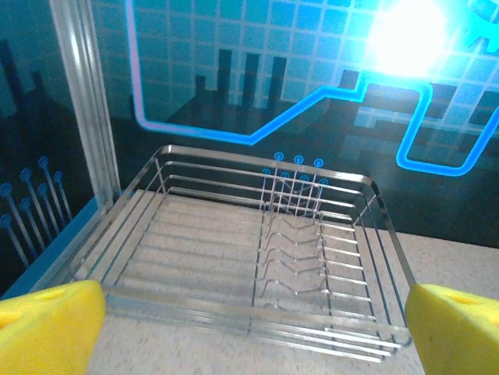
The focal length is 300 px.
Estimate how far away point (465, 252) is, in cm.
58.4
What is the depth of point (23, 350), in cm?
6.3
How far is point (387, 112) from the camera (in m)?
0.490
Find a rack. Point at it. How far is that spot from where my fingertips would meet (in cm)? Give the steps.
Where the fingertips would meet: at (253, 298), depth ≈ 9.3 cm
Rack: at (269, 250), depth ≈ 53.3 cm
Forward = object depth - fingertip depth = 53.3 - 9.3 = 44.0 cm
Right of the fingertips ≈ 3.4 cm
Down from the fingertips ≈ 7.7 cm
Total distance = sqrt(forward^2 + right^2 + down^2) = sqrt(44.0^2 + 3.4^2 + 7.7^2) = 44.8 cm
